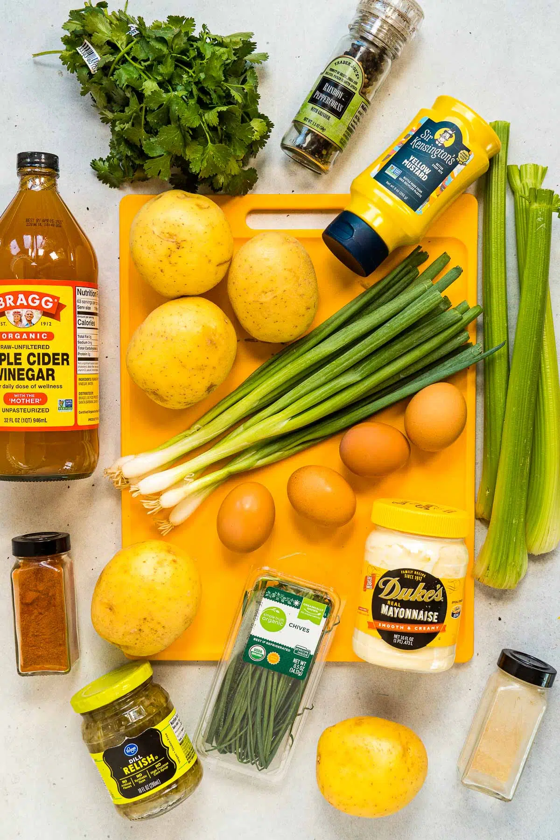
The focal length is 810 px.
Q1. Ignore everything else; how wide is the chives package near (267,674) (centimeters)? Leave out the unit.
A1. 7.7

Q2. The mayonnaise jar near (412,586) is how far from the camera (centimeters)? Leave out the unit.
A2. 58.9

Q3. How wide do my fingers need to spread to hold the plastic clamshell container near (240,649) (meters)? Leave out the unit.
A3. 0.079

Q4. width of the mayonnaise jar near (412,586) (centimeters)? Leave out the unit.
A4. 7.6

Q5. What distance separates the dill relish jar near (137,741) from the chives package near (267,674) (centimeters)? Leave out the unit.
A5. 10.9

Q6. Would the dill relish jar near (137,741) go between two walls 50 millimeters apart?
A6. No

